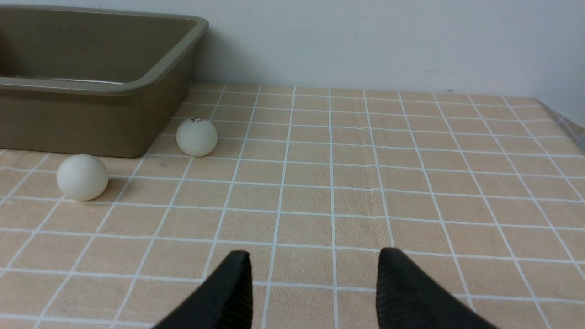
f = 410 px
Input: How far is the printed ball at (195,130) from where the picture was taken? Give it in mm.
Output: 407 mm
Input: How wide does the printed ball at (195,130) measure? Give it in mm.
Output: 39 mm
